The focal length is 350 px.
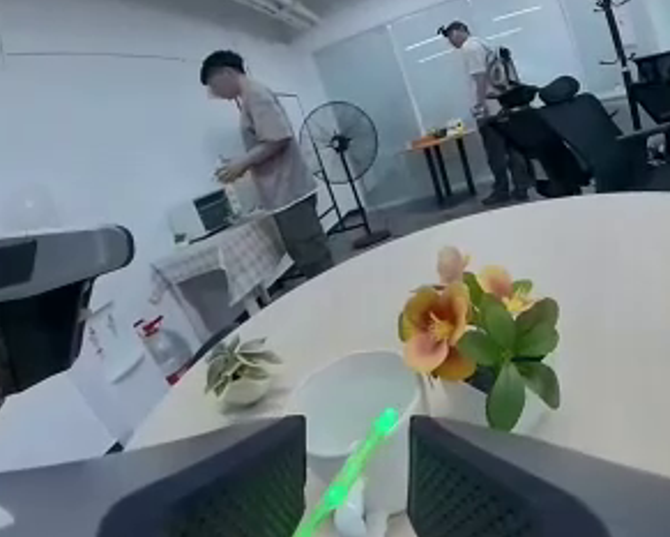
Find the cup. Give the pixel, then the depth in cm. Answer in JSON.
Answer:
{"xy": [362, 397], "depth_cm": 29.8}

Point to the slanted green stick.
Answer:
(348, 473)

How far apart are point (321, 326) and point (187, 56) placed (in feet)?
10.077

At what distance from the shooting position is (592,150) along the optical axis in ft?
4.491

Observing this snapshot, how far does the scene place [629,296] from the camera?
0.333 m

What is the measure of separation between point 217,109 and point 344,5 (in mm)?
2602

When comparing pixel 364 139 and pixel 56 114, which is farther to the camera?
pixel 364 139

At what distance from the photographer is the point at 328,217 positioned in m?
4.300

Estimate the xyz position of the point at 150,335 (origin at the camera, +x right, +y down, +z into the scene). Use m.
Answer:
(-0.995, 0.364, 1.776)

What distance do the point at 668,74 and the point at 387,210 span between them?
11.554 ft

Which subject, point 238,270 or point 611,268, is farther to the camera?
point 238,270

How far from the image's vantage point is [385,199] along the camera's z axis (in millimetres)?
4893

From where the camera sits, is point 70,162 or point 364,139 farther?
point 364,139

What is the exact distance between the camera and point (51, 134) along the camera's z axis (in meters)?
1.590

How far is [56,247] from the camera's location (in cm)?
16.1

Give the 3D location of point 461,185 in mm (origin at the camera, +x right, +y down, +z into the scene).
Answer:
(1675, -1099, 4350)

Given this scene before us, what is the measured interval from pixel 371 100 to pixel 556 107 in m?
3.282

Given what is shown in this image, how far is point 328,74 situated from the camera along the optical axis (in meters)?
4.402

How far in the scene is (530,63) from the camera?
139.00 inches
